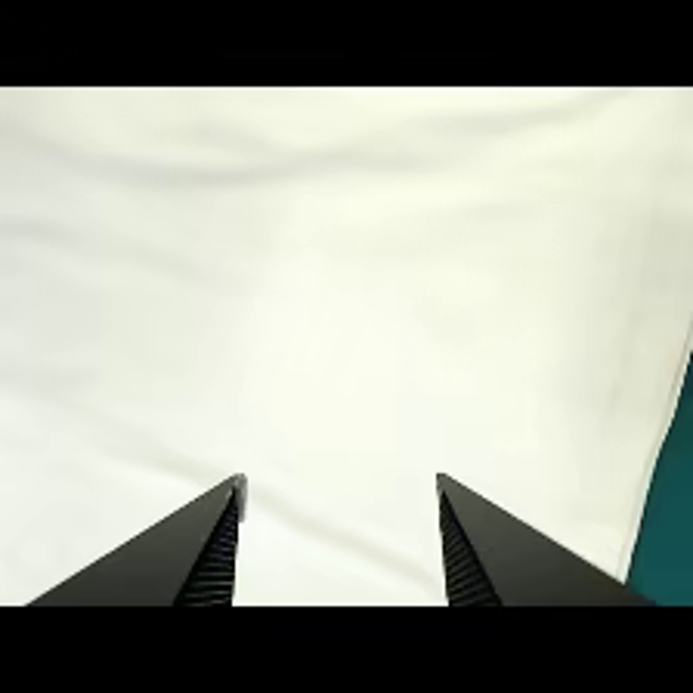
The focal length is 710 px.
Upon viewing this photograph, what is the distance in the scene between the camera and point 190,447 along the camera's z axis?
13.72 inches

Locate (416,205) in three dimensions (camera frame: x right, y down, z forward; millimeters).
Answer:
(49, -76, 301)

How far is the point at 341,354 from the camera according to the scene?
0.32 meters

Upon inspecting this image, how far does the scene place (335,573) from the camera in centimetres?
34.8

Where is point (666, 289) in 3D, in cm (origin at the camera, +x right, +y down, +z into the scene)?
(14.8, -3.9, 28.8)

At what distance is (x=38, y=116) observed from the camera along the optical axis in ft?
1.07

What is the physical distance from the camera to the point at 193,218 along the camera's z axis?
323 mm

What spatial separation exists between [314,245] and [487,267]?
0.07m

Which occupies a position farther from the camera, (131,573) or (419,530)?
(419,530)

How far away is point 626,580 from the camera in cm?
31.7

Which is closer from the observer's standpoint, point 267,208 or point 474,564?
point 474,564

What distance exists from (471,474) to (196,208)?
0.17 meters

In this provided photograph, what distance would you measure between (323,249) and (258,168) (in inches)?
1.78

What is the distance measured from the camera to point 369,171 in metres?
0.30

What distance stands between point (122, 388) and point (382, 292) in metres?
0.14

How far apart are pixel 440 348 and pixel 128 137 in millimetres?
170

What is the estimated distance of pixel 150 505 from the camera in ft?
1.19

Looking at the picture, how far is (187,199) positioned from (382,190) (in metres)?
0.09

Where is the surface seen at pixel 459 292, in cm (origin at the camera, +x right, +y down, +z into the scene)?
(6.8, -4.0, 30.6)

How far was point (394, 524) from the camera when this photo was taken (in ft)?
1.10
